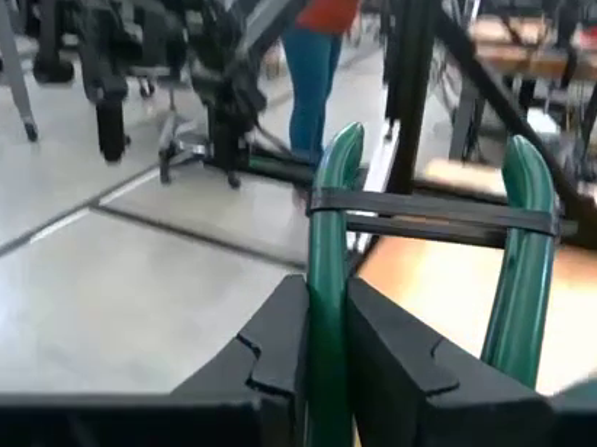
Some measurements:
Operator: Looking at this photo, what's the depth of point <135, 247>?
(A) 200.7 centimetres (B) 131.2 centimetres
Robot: A
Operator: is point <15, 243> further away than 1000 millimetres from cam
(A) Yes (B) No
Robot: A
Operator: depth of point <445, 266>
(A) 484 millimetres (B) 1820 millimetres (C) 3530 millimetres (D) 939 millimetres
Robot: A
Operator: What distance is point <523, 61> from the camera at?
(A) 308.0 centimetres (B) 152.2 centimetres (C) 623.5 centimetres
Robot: B
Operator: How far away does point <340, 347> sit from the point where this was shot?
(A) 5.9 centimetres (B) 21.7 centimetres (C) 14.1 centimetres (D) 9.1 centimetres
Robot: D
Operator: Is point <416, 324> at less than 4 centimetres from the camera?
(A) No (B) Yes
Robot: A
